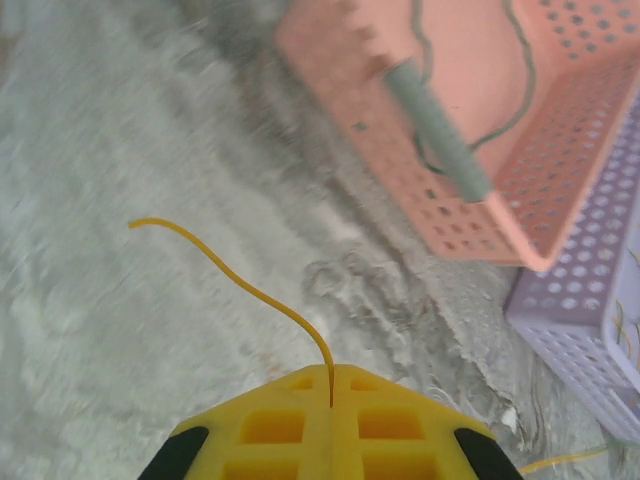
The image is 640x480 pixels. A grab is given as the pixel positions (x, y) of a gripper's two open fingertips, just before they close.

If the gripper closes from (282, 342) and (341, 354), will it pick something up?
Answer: Yes

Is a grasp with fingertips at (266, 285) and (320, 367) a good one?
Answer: Yes

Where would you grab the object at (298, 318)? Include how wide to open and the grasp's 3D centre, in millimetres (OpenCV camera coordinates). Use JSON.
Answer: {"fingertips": [[299, 304], [304, 378]], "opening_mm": 42, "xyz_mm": [-13, 57, 223]}

